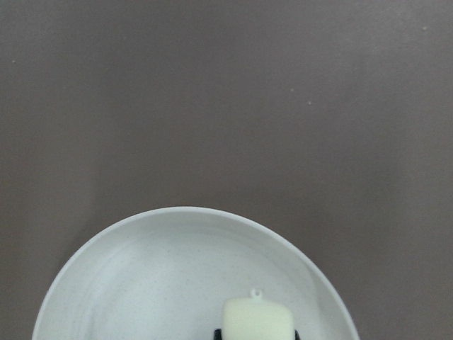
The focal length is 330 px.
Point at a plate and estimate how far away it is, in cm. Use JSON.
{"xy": [154, 278], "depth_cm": 21.5}
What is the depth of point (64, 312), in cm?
20.3
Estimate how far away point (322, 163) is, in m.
0.212
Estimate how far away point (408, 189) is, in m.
0.204
